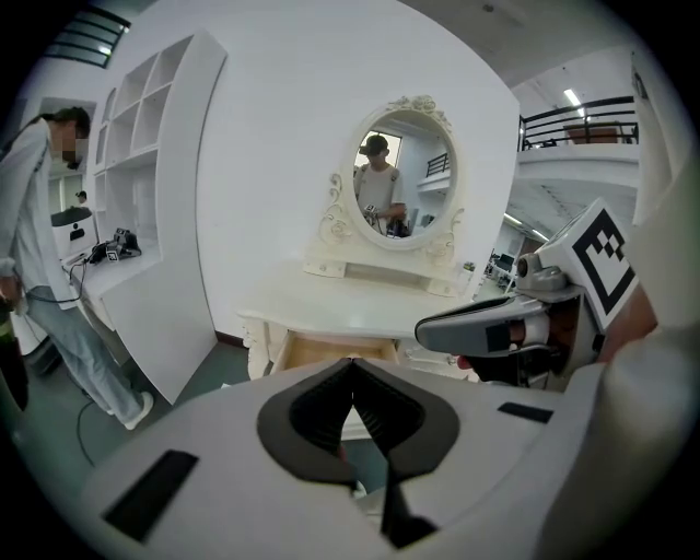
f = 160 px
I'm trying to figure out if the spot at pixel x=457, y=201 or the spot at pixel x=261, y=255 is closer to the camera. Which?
the spot at pixel x=457, y=201
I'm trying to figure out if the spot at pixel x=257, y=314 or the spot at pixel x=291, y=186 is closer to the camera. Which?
the spot at pixel x=257, y=314
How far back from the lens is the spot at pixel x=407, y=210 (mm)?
677 mm
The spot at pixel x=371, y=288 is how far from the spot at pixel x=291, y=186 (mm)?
554 mm
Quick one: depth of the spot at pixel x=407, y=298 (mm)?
636 mm
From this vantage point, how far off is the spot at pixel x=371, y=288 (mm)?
649 mm
